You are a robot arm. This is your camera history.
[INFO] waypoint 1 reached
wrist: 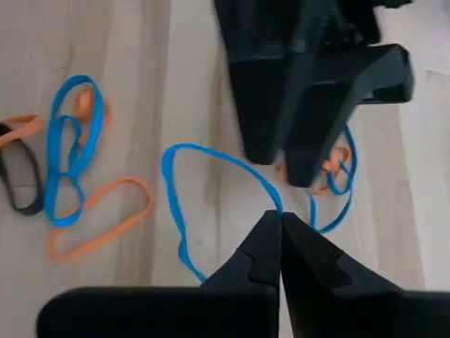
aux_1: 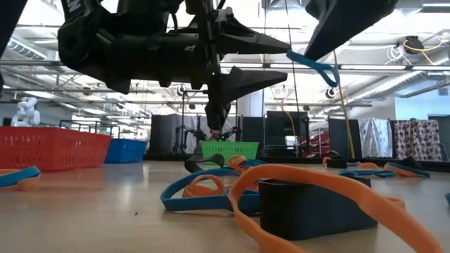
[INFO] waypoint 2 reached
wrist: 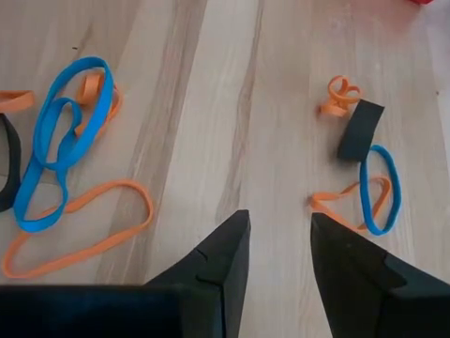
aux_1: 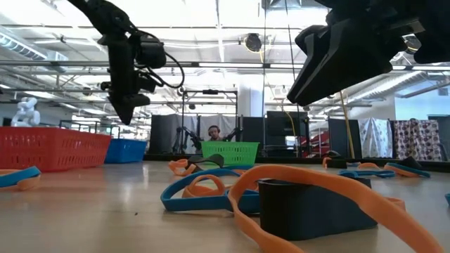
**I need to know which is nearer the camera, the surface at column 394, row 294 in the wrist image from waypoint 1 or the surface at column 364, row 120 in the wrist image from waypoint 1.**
surface at column 394, row 294 in the wrist image from waypoint 1

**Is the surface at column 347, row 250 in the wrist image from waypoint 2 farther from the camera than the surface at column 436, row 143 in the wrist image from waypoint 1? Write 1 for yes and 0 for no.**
0

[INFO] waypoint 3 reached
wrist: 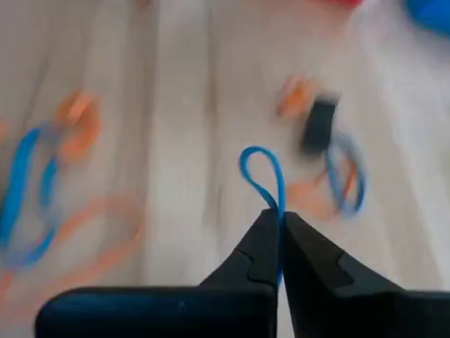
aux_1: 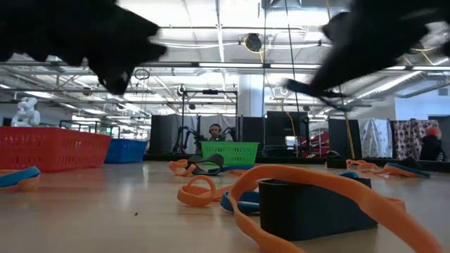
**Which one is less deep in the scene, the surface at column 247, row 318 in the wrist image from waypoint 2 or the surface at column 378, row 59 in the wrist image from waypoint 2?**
surface at column 247, row 318 in the wrist image from waypoint 2

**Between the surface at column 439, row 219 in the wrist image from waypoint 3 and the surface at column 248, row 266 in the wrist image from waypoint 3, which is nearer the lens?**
surface at column 248, row 266 in the wrist image from waypoint 3

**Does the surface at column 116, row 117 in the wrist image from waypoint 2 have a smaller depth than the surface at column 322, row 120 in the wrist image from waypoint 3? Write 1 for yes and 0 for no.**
1

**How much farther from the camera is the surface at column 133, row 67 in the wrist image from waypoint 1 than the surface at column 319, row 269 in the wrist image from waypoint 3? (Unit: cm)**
19

